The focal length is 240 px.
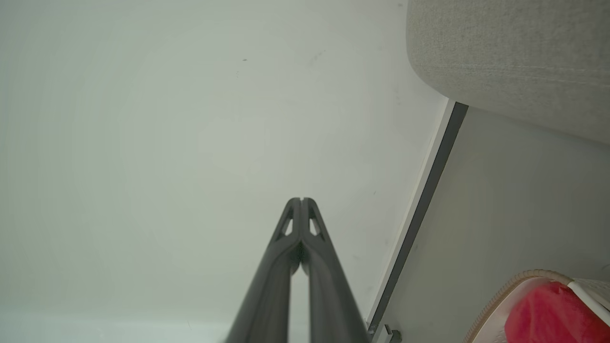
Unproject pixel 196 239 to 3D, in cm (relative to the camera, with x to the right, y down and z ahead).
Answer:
(-36.6, 16.9, 78.8)

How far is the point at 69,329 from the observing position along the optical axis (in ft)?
3.184

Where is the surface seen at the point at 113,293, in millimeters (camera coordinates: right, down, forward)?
(-744, 405, 881)

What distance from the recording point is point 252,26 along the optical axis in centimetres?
51.0

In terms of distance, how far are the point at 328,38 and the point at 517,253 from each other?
24.73 inches

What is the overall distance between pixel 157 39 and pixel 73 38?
0.621 ft

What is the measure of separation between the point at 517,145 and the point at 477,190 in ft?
0.467

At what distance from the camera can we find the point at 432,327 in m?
0.729

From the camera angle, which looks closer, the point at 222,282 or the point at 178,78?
the point at 178,78

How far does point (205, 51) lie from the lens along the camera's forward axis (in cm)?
52.6

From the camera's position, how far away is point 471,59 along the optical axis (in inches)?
8.67

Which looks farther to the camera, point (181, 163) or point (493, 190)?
point (181, 163)

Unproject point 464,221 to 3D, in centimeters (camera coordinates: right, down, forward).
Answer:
(43.6, 8.7, 62.7)

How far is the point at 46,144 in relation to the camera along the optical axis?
1.942 ft

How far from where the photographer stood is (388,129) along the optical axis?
2.134 ft

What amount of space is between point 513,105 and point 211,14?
571 mm

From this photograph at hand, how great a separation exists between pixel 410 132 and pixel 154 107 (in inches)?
26.83

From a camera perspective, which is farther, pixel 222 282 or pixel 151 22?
pixel 222 282

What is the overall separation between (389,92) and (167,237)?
2.653ft

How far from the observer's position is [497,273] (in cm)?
52.1

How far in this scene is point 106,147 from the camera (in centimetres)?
61.4
